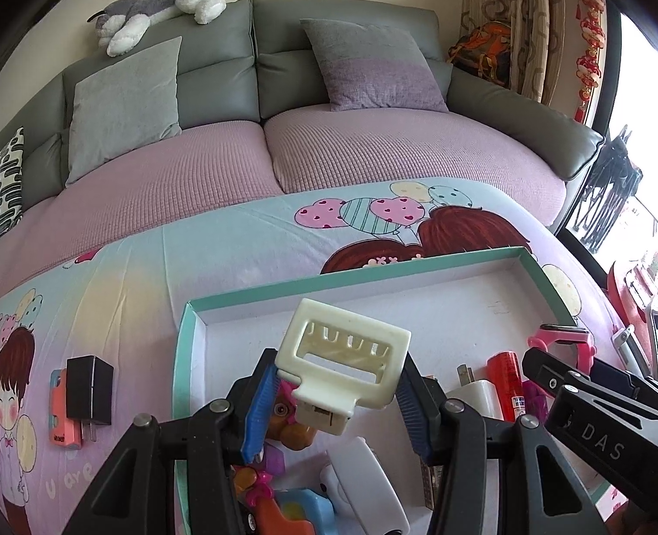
- Estimate the camera's range to point (468,426).
- About 5.9 cm from the camera.
- Which is further into the scene, the sofa at pixel (334,132) or the cream plastic hair clip at pixel (343,362)?
- The sofa is farther.
- how far is the teal-rimmed white tray at pixel (191,319) from the sofa at pixel (334,132) in real life
- Around 45.2 cm.
- How far is the teal-rimmed white tray at pixel (191,319) from where the picture was taken?
- I'd estimate 16.3 cm.
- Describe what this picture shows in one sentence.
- A black gripper holds a cream plastic piece over a green-edged tray of small items on a cartoon-print tablecloth, with a grey and pink sofa behind.
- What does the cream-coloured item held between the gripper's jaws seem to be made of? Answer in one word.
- Plastic
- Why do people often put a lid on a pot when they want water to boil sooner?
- A lid traps heat and steam, so the water warms up faster.
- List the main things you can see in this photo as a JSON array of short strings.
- ["sofa", "cushions", "plush toy", "patterned tablecloth", "tray", "small toys", "black gripper", "cream plastic item", "black plug adapter", "curtain"]
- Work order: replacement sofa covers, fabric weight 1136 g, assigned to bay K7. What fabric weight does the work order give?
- The work order gives a fabric weight of 1136 g.
